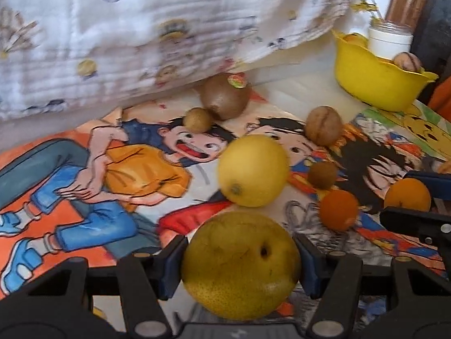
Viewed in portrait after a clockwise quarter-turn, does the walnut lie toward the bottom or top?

bottom

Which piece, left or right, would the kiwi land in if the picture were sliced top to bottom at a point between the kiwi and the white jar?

left

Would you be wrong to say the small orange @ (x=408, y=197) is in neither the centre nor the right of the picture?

yes

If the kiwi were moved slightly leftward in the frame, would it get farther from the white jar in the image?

yes

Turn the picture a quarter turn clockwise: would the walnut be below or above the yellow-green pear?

below

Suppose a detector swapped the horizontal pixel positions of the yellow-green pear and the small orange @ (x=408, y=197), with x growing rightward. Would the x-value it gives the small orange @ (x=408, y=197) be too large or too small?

too small

